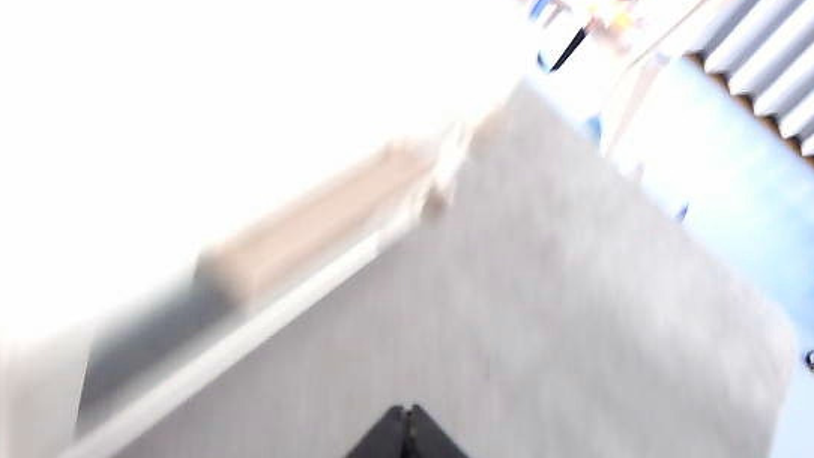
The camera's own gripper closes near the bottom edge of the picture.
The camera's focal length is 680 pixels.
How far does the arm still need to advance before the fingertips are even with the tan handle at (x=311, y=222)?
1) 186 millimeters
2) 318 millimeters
1
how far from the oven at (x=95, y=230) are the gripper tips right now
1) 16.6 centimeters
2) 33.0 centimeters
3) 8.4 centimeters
1
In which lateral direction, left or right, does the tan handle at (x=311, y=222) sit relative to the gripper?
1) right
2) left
2
